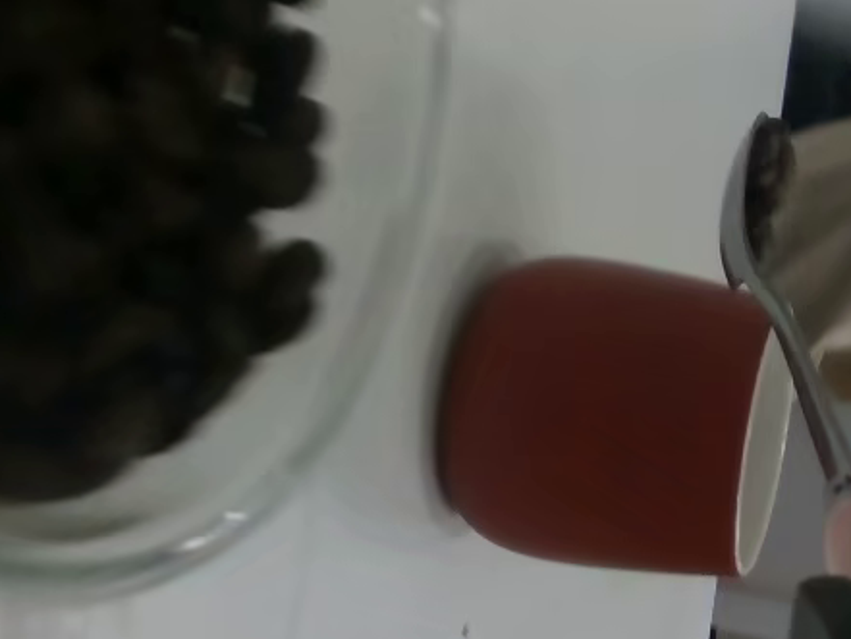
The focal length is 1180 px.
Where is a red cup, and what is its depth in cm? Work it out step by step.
Position in the image: (616, 402)
Edges: (589, 564), (638, 269)
Size in pixels = √((638 - 589)² + (564 - 269)²) = 299 px
Real size ≈ 8.4 cm
Distance from the camera = focal length · real size / size in pixels = 1180 · 8.4 / 299 = 33.2 cm
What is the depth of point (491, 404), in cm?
32.1
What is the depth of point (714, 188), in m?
0.658
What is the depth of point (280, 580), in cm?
27.3
